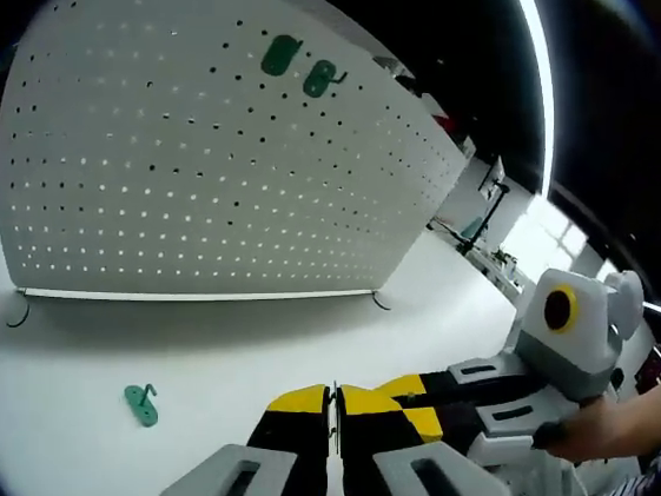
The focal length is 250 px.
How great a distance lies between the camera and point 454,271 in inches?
47.37

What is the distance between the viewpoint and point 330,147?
11.08 inches

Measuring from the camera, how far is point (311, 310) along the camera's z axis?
16.53 inches

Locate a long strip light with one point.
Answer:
(544, 85)

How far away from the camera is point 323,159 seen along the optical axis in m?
0.288

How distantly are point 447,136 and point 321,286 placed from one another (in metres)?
0.355

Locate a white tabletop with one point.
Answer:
(57, 403)

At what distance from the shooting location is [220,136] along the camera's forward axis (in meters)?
0.208

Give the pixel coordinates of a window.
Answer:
(557, 229)

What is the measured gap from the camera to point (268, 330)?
0.335 metres

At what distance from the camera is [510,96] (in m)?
2.149

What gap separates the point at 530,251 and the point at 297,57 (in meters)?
5.644

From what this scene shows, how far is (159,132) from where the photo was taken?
6.69 inches

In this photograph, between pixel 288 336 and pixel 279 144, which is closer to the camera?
pixel 279 144

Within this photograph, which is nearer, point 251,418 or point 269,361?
point 251,418

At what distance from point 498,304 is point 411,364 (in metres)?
1.142

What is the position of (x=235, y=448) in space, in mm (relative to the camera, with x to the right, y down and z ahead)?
(-27, 55, 49)

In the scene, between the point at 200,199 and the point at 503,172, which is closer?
the point at 200,199

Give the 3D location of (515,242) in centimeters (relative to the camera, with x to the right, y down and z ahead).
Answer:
(387.5, -21.3, 419.1)

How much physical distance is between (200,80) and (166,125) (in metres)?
0.050
